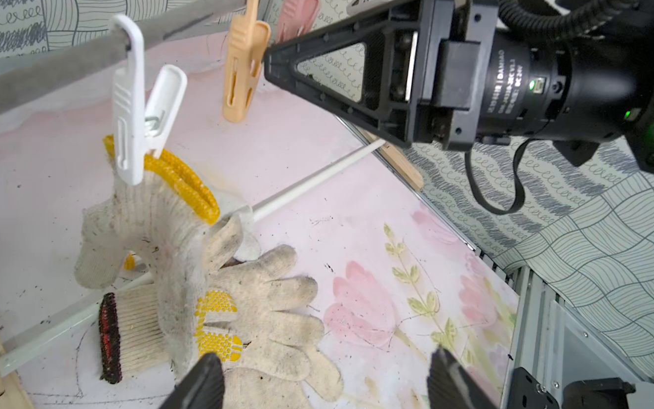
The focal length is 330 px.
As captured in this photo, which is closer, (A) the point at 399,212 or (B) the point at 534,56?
(B) the point at 534,56

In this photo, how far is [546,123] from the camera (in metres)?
0.178

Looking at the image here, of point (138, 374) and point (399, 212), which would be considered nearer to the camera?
point (138, 374)

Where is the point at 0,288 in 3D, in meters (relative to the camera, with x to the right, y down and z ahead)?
(-0.277, 0.066, 0.286)

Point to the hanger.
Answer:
(12, 82)

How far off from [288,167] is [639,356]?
69.7 cm

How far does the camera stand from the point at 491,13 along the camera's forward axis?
5.43 inches

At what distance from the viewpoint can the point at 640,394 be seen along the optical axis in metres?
0.318

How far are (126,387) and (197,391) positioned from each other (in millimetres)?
273

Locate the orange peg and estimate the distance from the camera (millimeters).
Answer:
(242, 57), 168 millimeters

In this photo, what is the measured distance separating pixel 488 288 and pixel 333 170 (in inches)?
12.53

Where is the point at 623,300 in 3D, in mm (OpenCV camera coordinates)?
(509, 152, 583)

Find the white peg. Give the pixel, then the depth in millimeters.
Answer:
[130, 98], 131 millimeters

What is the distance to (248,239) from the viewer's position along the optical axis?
0.388 metres

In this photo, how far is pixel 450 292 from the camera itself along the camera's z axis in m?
0.522

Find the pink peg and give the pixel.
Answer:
(299,5)

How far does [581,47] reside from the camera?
0.166 meters

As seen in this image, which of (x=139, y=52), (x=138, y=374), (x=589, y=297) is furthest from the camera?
(x=589, y=297)

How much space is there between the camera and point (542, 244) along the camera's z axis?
0.614 metres

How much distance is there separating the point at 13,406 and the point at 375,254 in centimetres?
39.1

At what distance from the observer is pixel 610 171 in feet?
1.644
